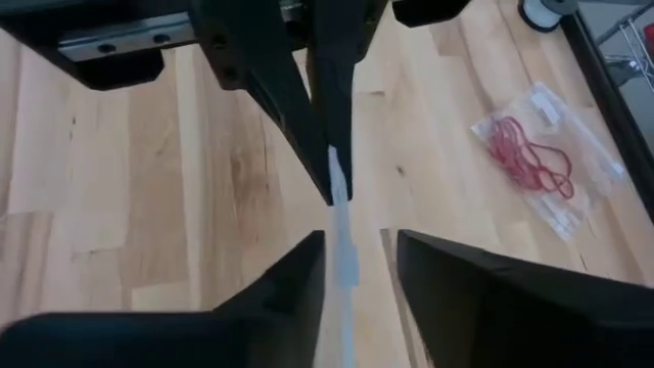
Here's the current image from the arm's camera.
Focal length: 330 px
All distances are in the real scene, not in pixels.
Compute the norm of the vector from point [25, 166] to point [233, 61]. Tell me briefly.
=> Roughly 0.259 meters.
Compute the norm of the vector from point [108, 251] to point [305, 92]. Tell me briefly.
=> Roughly 0.243 meters.
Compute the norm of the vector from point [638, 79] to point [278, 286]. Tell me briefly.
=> Roughly 1.976 meters.
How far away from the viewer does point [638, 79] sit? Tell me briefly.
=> Close to 1.425 meters.
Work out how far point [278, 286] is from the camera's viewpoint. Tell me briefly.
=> The camera is 0.066 meters from point [278, 286].
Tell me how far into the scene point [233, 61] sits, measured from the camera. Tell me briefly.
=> 0.135 meters or so.
